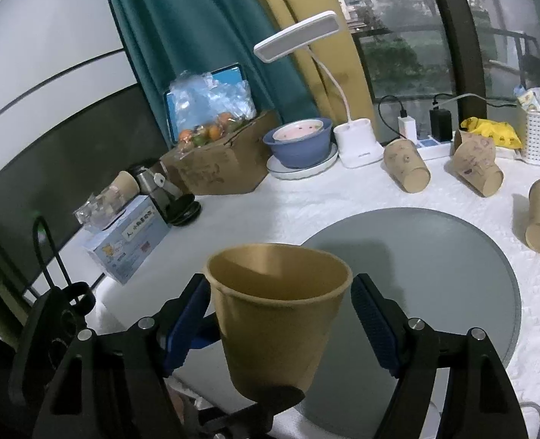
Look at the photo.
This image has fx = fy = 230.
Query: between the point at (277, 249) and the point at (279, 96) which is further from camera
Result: The point at (279, 96)
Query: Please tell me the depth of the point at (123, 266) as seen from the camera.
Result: Roughly 16.5 in
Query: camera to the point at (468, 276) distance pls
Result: Roughly 7.6 in
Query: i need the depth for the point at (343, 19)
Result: Roughly 13.2 in
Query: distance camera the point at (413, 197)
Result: Roughly 13.4 in
